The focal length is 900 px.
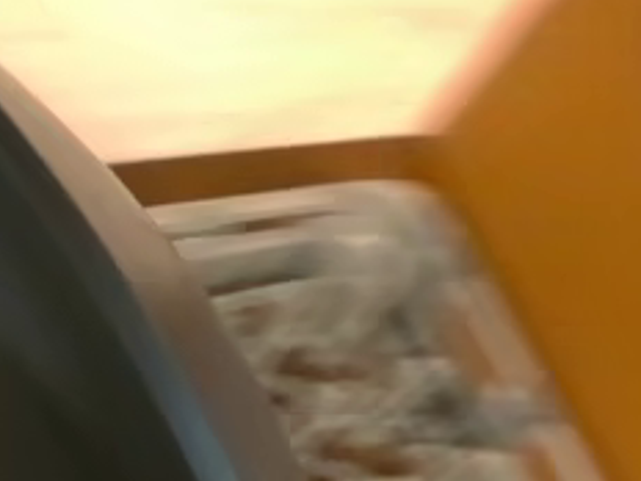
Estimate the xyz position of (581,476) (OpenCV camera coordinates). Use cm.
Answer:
(14.1, 12.7, 46.5)

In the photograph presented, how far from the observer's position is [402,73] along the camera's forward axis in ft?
1.987

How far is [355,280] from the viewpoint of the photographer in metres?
0.559

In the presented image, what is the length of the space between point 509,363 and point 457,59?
23.5cm

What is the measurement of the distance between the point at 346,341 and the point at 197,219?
0.480 ft

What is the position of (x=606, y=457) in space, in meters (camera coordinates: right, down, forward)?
(0.206, 0.155, 0.621)

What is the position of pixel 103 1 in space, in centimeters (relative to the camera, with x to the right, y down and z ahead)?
(-9.9, -10.8, 43.0)

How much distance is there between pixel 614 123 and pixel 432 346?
19.3 centimetres

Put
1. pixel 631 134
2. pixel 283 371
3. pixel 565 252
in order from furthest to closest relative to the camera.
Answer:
pixel 565 252 > pixel 631 134 > pixel 283 371

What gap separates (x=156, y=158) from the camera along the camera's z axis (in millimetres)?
562

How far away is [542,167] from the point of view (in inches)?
25.05

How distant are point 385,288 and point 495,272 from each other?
0.147 m

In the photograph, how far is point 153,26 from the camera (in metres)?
0.460

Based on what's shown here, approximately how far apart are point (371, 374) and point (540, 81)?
24.1 cm

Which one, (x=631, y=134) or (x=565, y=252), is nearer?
(x=631, y=134)

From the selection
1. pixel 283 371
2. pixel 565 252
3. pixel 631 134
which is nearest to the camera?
pixel 283 371

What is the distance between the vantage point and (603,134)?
59.5 cm

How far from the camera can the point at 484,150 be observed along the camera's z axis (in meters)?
0.675

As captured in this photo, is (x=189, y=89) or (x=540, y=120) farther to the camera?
(x=540, y=120)

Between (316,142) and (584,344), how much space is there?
9.29 inches

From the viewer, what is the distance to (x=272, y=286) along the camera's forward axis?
0.527m

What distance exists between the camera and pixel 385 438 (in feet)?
1.719
